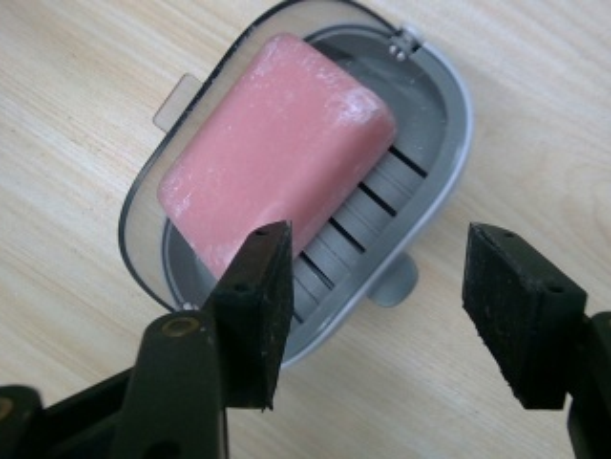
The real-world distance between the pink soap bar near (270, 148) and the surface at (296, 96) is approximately 0.7 inches.
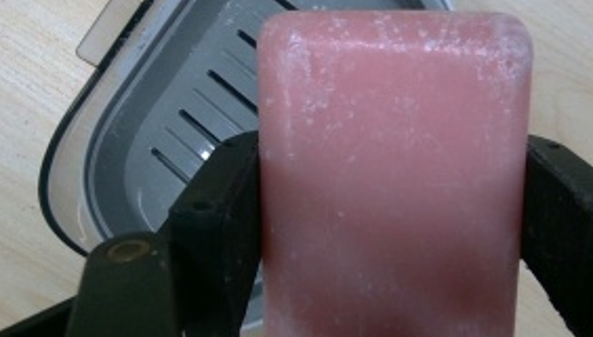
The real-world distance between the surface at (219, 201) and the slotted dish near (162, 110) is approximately 3.7 inches.
